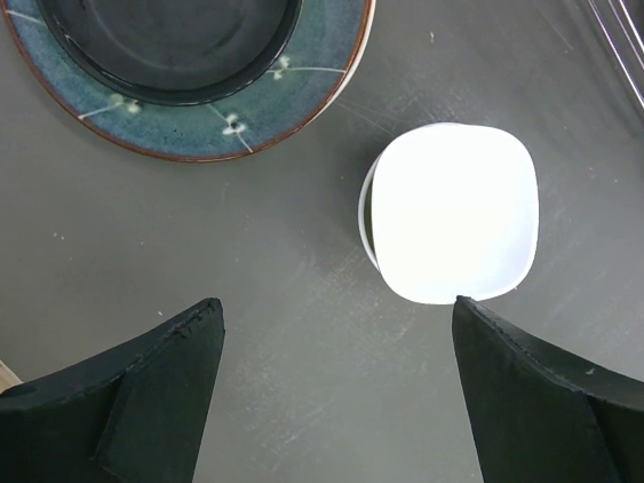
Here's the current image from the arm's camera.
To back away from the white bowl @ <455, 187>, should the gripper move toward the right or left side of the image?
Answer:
Left.
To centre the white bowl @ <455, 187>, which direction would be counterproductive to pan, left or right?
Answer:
Left.
